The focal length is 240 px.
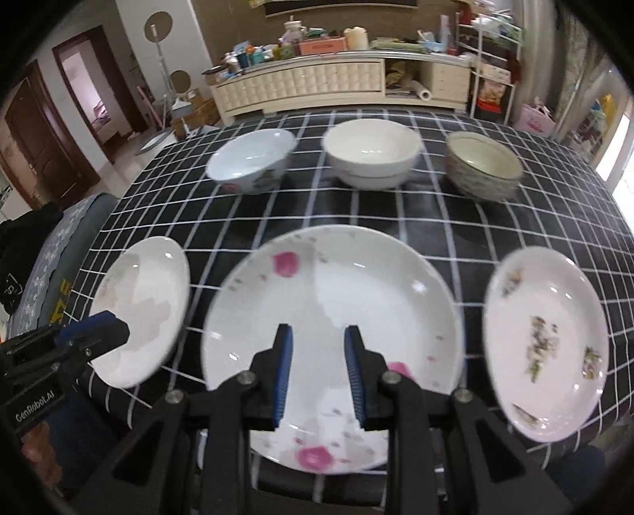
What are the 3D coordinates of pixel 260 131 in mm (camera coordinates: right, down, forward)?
(-80, -192, 295)

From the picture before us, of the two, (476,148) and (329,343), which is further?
(476,148)

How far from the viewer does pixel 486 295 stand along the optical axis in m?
0.18

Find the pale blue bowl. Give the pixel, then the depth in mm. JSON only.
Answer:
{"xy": [254, 161], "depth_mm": 311}

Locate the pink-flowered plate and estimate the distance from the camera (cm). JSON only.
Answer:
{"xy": [333, 317], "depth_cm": 19.4}

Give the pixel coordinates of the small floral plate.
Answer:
[547,353]

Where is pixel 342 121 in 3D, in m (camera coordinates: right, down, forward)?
(0.045, -0.270, 0.385)

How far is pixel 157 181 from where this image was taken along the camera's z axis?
0.39 meters

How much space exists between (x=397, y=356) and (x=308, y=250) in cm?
11.6

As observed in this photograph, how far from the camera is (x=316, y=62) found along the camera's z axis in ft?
3.52

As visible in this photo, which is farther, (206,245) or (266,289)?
(206,245)

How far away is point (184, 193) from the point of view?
0.34 metres

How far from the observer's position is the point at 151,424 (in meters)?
0.05

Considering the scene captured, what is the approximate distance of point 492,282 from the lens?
155 millimetres

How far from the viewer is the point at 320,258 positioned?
0.701 feet

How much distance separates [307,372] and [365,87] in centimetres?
164.0

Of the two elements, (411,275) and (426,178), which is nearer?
(411,275)

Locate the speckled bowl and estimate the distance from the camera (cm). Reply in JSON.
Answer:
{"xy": [484, 164], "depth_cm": 25.0}

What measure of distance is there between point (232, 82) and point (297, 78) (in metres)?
0.44

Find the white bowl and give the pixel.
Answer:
(373, 157)

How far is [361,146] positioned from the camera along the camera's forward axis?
0.924 ft

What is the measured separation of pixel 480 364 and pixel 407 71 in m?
1.90
